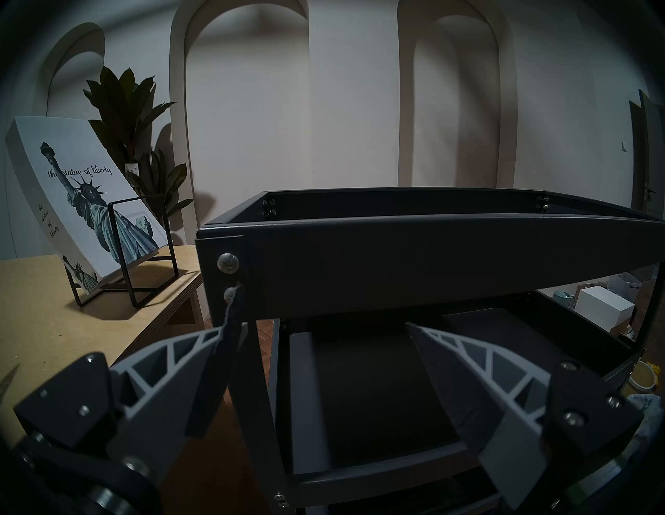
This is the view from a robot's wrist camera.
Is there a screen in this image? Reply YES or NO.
NO

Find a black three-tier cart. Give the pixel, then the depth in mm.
x=413, y=238, 149 millimeters

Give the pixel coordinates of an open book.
I can't see the open book here.

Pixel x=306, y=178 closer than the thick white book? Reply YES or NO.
NO

